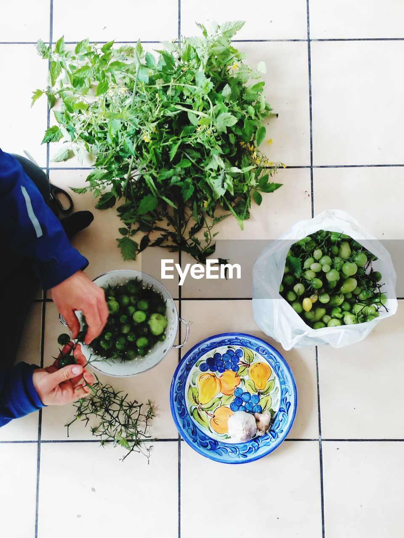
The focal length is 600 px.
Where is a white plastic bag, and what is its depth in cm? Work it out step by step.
Location: (285, 313)
Endpoints: (258, 324), (377, 240)
Size in pixels = √((377 − 258)² + (324 − 240)²) = 146 px
Physical size ≈ 32.1 cm
Distance = focal length × physical size ÷ size in pixels = 600 × 32.1 ÷ 146 = 131.9 cm
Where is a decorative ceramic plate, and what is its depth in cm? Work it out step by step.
Location: (230, 393)
Endpoints: (200, 453), (262, 340)
Size in pixels = √((262 − 200)² + (453 − 340)²) = 129 px
Physical size ≈ 30.6 cm
Distance = focal length × physical size ÷ size in pixels = 600 × 30.6 ÷ 129 = 142.3 cm
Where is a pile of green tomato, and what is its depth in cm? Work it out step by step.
Location: (332, 281)
Endpoints: (288, 252), (378, 313)
Size in pixels = √((378 − 288)² + (313 − 252)²) = 109 px
Physical size ≈ 24.0 cm
Distance = focal length × physical size ÷ size in pixels = 600 × 24.0 ÷ 109 = 132.1 cm
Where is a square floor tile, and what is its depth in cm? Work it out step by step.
Location: (245, 323)
Endpoints: (182, 301), (317, 405)
Size in pixels = √((317 − 182)² + (405 − 301)²) = 170 px
Physical size ≈ 41.0 cm
Distance = focal length × physical size ÷ size in pixels = 600 × 41.0 ÷ 170 = 144.7 cm
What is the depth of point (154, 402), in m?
1.424
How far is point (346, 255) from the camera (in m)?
1.302
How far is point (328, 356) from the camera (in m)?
1.445
